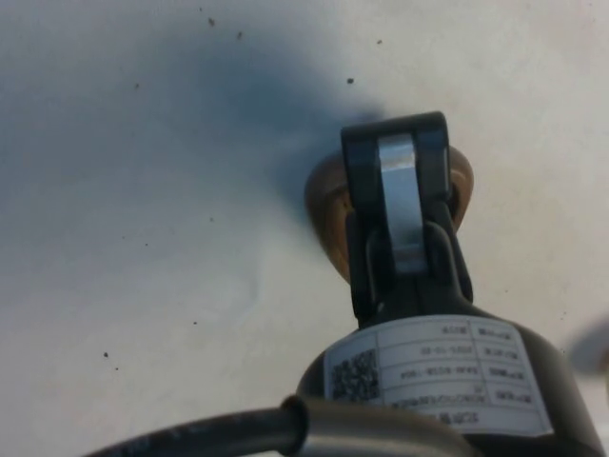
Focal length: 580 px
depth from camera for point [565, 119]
27.8 centimeters
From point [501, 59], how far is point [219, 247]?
16.5 centimeters
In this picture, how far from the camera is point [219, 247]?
31.0 centimeters
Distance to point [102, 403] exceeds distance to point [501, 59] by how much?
16.5 centimeters
